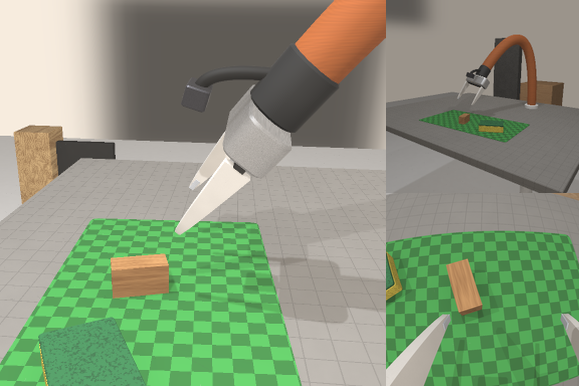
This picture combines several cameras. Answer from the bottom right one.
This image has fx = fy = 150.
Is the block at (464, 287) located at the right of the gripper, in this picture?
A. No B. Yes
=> A. No
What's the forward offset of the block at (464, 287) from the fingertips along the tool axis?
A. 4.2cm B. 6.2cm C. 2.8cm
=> B. 6.2cm
